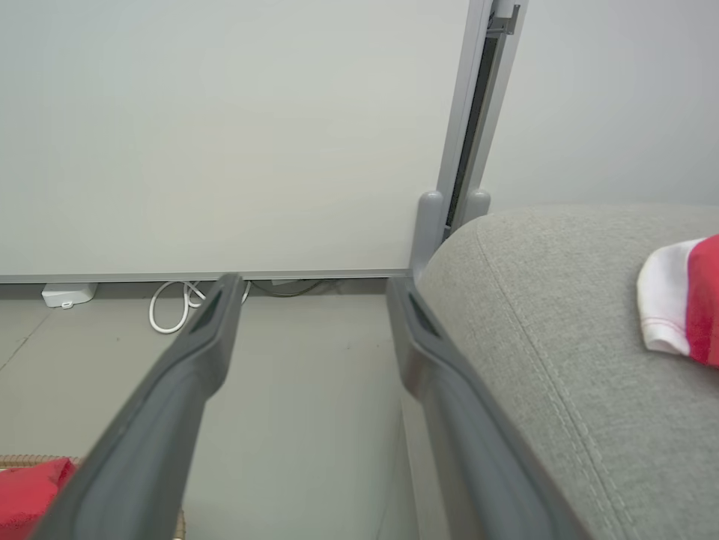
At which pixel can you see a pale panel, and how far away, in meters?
(178, 135), 0.523 meters

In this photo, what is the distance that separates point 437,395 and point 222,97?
1.796 feet

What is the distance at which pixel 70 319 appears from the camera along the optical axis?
0.66 metres

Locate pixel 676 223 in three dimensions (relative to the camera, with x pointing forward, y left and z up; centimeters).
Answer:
(32.3, -26.2, 3.9)

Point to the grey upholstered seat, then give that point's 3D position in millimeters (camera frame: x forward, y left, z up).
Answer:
[553, 338], at (231, -115, -41)

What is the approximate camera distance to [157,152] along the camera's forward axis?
1.750 feet

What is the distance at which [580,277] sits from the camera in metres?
0.26

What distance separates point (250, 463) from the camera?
19.04 inches

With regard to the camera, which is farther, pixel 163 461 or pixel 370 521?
pixel 370 521

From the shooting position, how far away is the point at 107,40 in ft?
1.44

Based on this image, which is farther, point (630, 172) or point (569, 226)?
point (630, 172)

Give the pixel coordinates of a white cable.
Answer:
(171, 307)

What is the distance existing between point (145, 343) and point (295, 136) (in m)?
0.45

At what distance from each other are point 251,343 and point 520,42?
2.028ft

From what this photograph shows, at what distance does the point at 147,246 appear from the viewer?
62.9 cm

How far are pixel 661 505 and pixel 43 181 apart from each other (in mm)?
782

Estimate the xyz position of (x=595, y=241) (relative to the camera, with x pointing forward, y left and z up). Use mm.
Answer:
(296, -179, 22)

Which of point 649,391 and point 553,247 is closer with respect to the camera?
point 649,391

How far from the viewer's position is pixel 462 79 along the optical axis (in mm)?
527

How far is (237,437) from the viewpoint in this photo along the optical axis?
51.0cm
